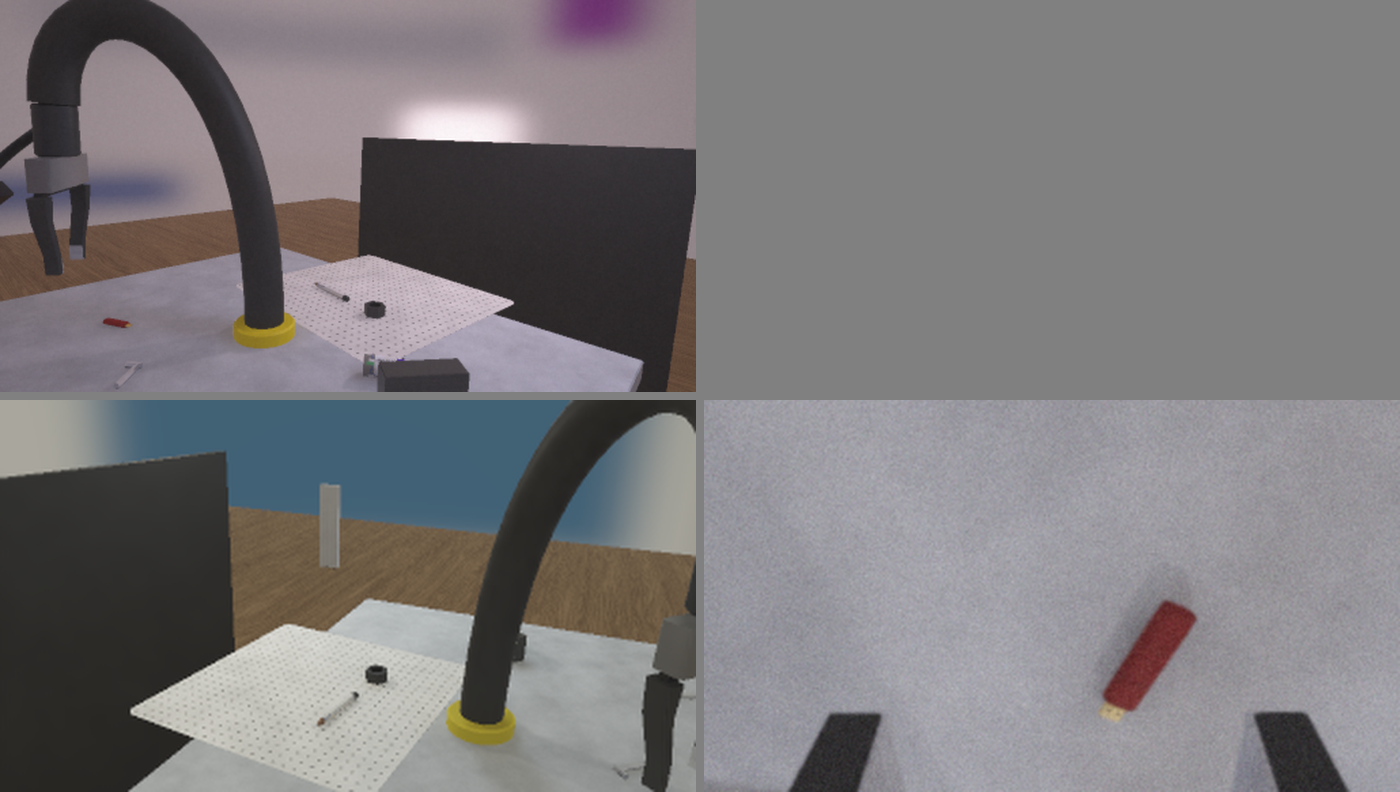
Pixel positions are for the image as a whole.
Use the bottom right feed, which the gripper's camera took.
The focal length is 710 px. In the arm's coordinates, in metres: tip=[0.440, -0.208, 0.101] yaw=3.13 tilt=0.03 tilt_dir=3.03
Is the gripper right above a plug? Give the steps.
Plug: at (1147, 660)
Where the gripper would land: (1056, 503)
Gap right in the image: about 0.028 m
Gap up in the image: about -0.049 m
Image right, in the arm's axes = (cos(yaw), sin(yaw)) = (cos(3.13), sin(3.13)) = (-1.000, 0.012)
Image up, in the arm's axes = (-sin(yaw), cos(yaw)) = (-0.012, -1.000)
Move = gap right * image right + gap up * image up = 0.028 * (-1.000, 0.012) + (-0.049) * (-0.012, -1.000) = (-0.027, 0.049) m
Goal = tip + move = (0.440, -0.208) + (-0.027, 0.049) = (0.413, -0.159) m
Distance to move = sqrt((-0.027)^2 + 0.049^2) = 0.056 m
Lined up (within 0.02 m)? 0.056 >= 0.02, so no
